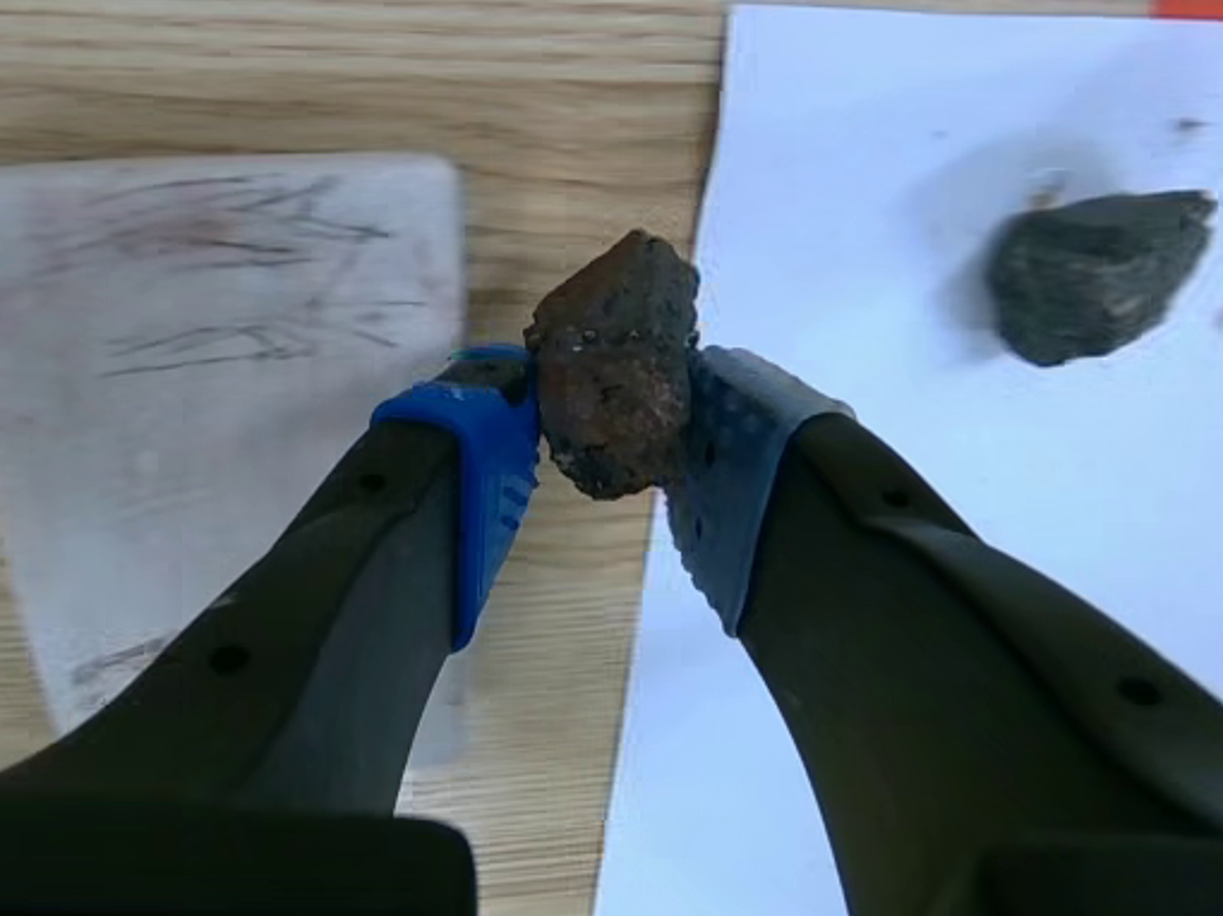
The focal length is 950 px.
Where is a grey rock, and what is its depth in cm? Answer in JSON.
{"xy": [1094, 272], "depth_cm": 12.4}
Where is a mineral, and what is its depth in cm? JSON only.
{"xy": [615, 360], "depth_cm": 13.0}
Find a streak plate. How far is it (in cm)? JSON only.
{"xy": [205, 408], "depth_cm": 11.8}
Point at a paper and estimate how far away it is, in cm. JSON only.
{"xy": [1101, 516], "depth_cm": 16.4}
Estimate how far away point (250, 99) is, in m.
0.113
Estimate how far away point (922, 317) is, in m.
0.140
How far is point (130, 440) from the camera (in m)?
0.119
